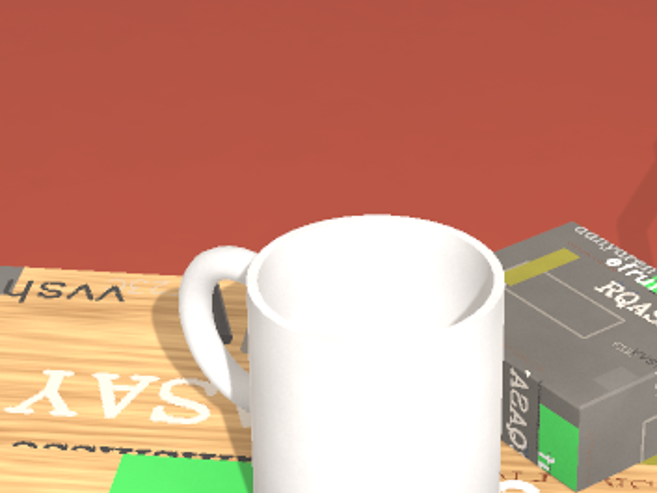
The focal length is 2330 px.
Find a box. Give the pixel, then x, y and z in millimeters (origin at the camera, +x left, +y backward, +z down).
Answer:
(611, 358), at (-84, -688, 33)

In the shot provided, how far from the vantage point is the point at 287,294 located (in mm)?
669

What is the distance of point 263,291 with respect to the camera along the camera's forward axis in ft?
2.15

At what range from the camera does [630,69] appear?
253.5 cm

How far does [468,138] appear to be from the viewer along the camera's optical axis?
7.864 feet

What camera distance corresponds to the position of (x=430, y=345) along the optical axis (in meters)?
0.61

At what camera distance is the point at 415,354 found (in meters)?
0.61

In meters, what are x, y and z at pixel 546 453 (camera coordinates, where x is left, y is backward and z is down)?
(-0.064, -0.687, 0.061)

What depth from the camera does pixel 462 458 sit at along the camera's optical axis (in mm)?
639

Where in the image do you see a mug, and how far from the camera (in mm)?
(363, 410), 621 mm

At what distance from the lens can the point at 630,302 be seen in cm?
71.6
